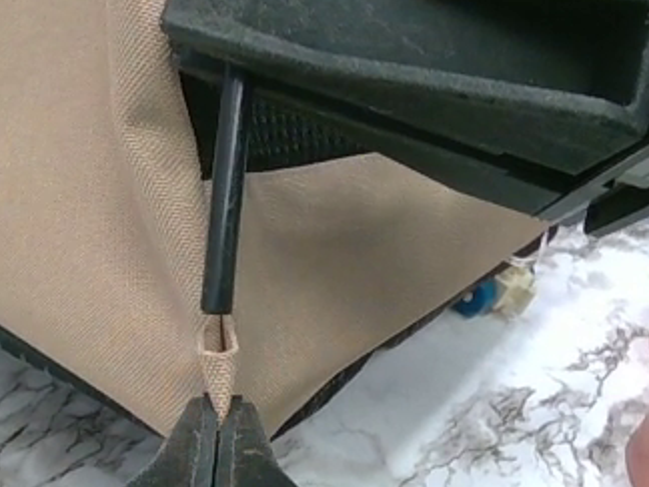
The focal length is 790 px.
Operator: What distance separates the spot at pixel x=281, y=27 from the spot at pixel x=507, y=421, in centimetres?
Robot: Straight line: 35 cm.
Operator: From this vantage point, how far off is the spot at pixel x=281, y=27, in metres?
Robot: About 0.14 m from the camera.
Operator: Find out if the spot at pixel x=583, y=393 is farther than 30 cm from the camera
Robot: yes
